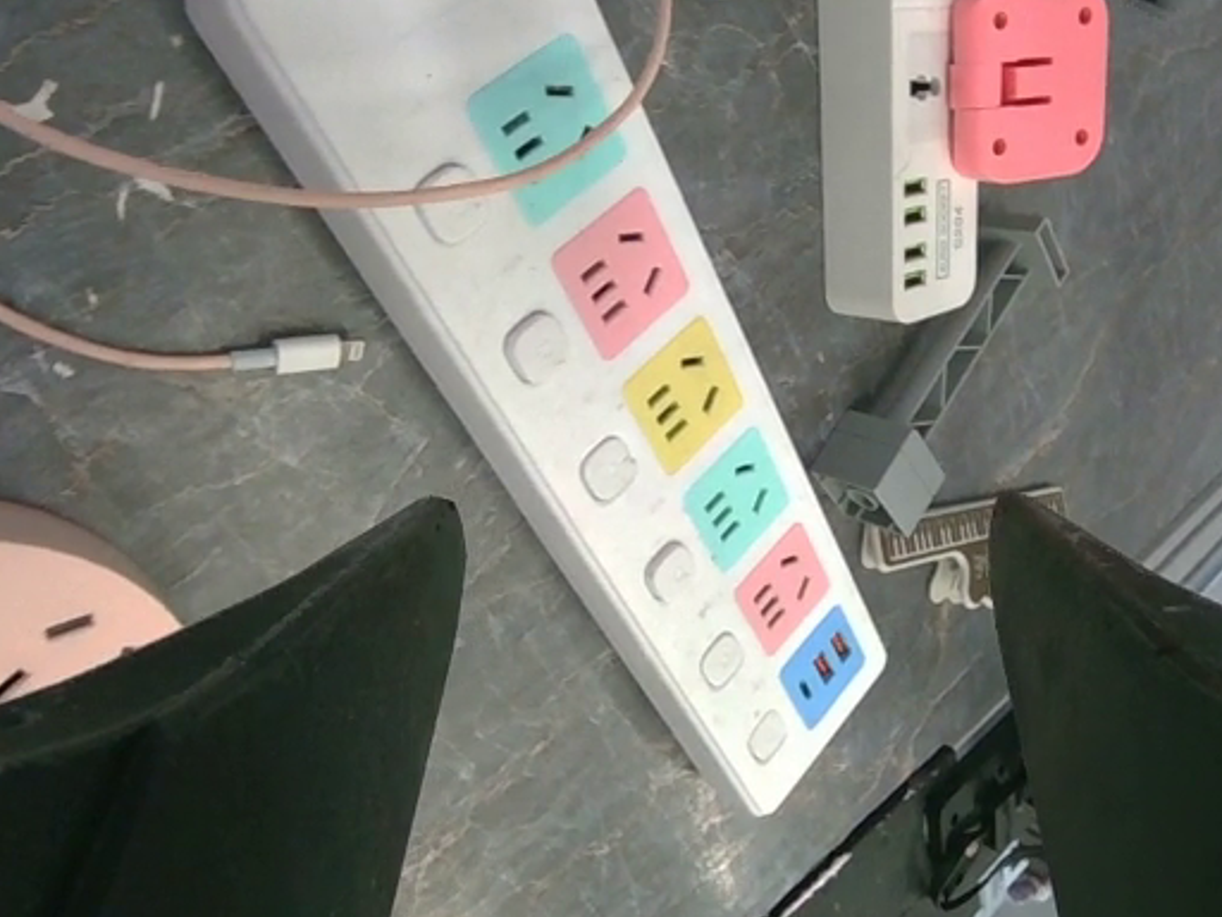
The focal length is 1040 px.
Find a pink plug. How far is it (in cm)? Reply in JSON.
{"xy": [1032, 25], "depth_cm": 33.6}
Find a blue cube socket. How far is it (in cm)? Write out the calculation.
Position in the image: (826, 662)
Edges: (792, 705), (851, 633)
Size in pixels = sqrt((851 - 792)**2 + (705 - 633)**2) = 93 px
True size ~ 3.3 cm
Distance from the camera = focal length * true size / size in pixels = 1040 * 3.3 / 93 = 36.9 cm
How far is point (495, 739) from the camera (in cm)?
30.5
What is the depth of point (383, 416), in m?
0.26
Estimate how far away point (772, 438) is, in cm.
31.8
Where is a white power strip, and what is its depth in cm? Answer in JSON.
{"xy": [399, 25], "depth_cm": 21.4}
